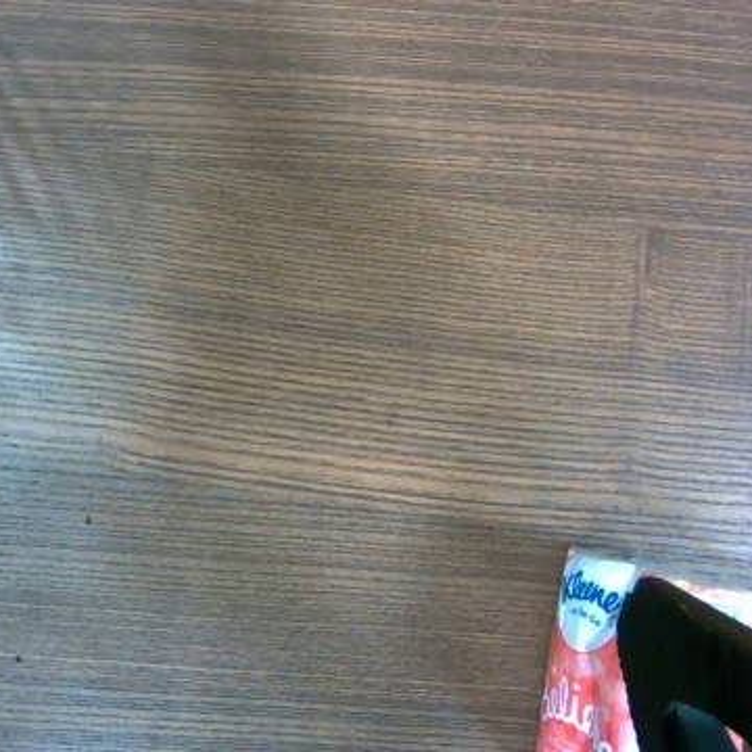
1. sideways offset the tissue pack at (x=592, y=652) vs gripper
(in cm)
8.0 centimetres to the right
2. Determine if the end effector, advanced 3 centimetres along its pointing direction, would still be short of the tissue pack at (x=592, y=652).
Yes
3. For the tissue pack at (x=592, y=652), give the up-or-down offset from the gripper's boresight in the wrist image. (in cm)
6.9 centimetres down
